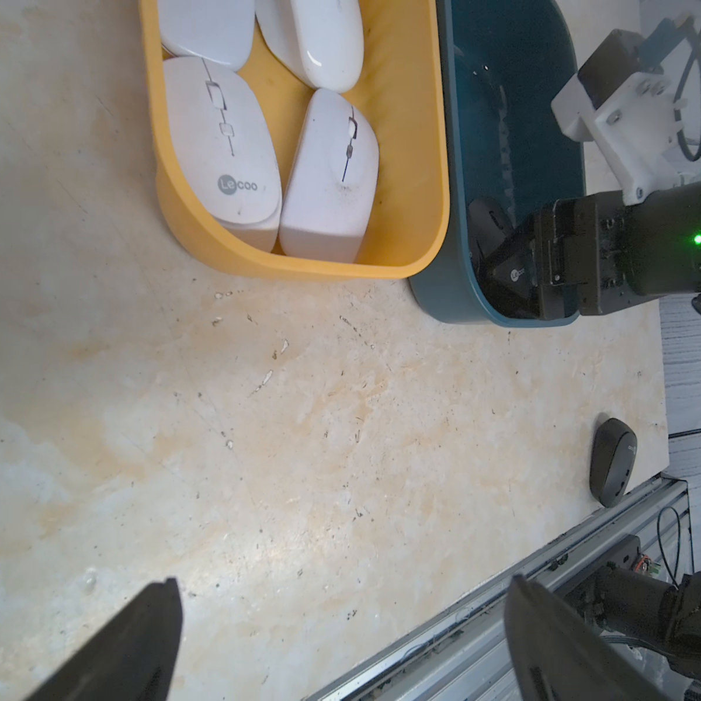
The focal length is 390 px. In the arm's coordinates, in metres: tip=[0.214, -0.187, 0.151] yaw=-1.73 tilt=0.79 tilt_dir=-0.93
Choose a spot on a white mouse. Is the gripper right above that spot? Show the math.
White mouse: pixel (332, 181)
Where the gripper would land: (182, 485)
Offset right in the picture ≈ 0.074 m
Offset up in the picture ≈ 0.162 m
Picture right, in the arm's axes = (cos(yaw), sin(yaw)) = (cos(-1.73), sin(-1.73)) = (-0.159, -0.987)
Picture up, in the arm's axes = (-sin(yaw), cos(yaw)) = (0.987, -0.159)
Move = offset right × picture right + offset up × picture up = 0.074 × (-0.159, -0.987) + 0.162 × (0.987, -0.159) = (0.148, -0.099) m
Goal = tip + move = (0.214, -0.187) + (0.148, -0.099) = (0.362, -0.286) m
Length of the move = √(0.148² + (-0.099)²) = 0.178 m
Lined up (within 0.02 m)? 0.178 ≥ 0.02, so no
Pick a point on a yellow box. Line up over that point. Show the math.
Yellow box: pixel (398, 91)
Where the gripper would land: (182, 485)
Offset right in the picture ≈ 0.117 m
Offset up in the picture ≈ 0.224 m
Picture right, in the arm's axes = (cos(yaw), sin(yaw)) = (cos(-1.73), sin(-1.73)) = (-0.159, -0.987)
Picture up, in the arm's axes = (-sin(yaw), cos(yaw)) = (0.987, -0.159)
Move = offset right × picture right + offset up × picture up = 0.117 × (-0.159, -0.987) + 0.224 × (0.987, -0.159) = (0.202, -0.151) m
Goal = tip + move = (0.214, -0.187) + (0.202, -0.151) = (0.416, -0.338) m
Length of the move = √(0.202² + (-0.151)²) = 0.252 m
Lined up already (within 0.02 m)? 0.252 ≥ 0.02, so no
